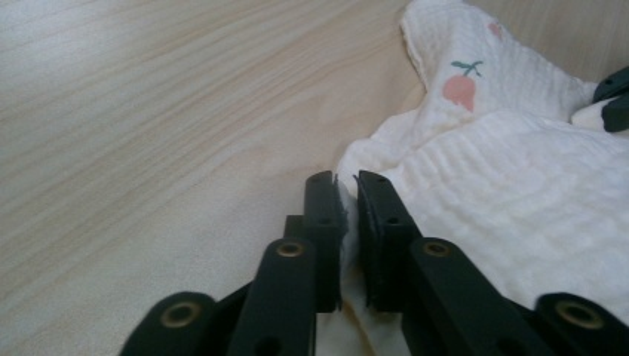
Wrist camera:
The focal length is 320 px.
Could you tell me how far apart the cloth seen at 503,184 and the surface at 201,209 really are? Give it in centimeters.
approximately 11.3 centimetres
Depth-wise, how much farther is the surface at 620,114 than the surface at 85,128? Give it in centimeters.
approximately 5.5 centimetres
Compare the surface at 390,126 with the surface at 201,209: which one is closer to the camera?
the surface at 201,209
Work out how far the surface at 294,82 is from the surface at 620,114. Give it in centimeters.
approximately 16.7 centimetres
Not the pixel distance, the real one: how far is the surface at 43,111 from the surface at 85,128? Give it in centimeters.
approximately 1.4 centimetres
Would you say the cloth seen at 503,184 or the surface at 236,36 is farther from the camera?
the surface at 236,36
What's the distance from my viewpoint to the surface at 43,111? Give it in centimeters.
approximately 10.6 centimetres
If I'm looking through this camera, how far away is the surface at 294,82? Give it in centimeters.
approximately 14.4 centimetres
